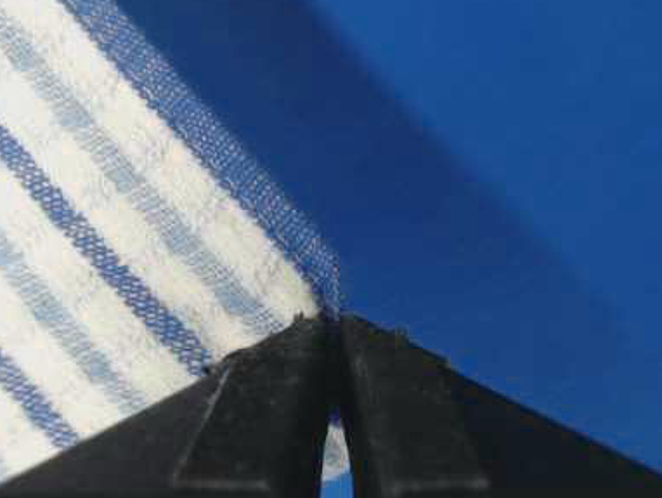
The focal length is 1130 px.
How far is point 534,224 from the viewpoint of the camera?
21.1 centimetres

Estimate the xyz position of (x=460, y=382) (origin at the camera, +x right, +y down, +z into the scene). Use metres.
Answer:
(0.014, 0.014, 0.120)

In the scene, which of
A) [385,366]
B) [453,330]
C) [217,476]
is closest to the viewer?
[217,476]

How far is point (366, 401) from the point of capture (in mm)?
117

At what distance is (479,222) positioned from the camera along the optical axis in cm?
21.1

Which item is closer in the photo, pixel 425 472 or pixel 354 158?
pixel 425 472

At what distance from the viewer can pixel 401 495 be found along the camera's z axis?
90 mm

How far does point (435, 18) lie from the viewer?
21.2 centimetres

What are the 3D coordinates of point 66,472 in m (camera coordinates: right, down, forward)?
(-0.021, 0.018, 0.089)

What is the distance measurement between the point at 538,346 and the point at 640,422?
0.02 metres

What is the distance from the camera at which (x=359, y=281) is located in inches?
8.28

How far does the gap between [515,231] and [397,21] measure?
4.5 centimetres

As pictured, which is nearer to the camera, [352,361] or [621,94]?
[352,361]

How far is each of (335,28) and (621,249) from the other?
0.07 m

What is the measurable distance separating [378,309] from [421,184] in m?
0.03

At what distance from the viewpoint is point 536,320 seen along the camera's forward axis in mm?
209

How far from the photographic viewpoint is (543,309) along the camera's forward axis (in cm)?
21.0

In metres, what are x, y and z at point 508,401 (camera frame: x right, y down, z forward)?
(0.018, 0.015, 0.112)

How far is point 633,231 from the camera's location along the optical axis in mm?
210

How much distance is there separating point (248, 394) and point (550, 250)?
0.11 m

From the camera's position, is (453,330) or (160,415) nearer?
(160,415)

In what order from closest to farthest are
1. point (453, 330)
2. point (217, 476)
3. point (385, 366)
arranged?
point (217, 476) → point (385, 366) → point (453, 330)
